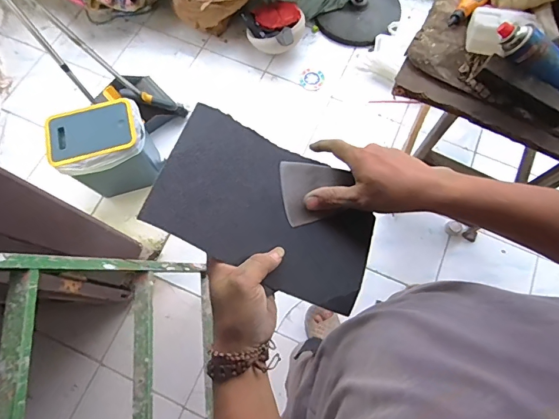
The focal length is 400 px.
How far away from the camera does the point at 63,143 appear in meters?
1.154

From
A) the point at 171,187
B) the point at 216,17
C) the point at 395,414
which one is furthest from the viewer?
the point at 216,17

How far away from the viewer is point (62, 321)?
4.107 feet

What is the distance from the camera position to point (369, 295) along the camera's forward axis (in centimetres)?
133.5

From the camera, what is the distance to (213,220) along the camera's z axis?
37.0 cm

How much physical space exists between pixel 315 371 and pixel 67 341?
102.8 cm

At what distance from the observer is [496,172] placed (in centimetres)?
157.8

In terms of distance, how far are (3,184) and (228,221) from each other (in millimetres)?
497

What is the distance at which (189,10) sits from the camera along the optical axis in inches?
59.85

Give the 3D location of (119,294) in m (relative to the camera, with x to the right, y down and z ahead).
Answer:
(-0.475, 0.247, 1.240)

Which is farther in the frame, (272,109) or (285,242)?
(272,109)

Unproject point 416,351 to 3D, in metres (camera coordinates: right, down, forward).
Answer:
(0.105, 0.107, 0.317)

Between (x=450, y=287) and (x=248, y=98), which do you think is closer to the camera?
(x=450, y=287)

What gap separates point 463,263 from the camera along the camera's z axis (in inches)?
50.16

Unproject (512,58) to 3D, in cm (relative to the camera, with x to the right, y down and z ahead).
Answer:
(42.3, -27.5, 68.9)

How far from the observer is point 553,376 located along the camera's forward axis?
0.230 m

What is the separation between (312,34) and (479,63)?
3.319ft

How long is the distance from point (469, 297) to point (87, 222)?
0.755 meters

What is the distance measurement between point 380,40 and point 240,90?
0.623 m

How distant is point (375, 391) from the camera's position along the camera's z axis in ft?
1.010

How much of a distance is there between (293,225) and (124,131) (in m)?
0.921

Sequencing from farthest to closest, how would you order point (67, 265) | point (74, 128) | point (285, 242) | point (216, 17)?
point (216, 17), point (74, 128), point (67, 265), point (285, 242)

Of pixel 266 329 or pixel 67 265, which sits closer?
pixel 266 329
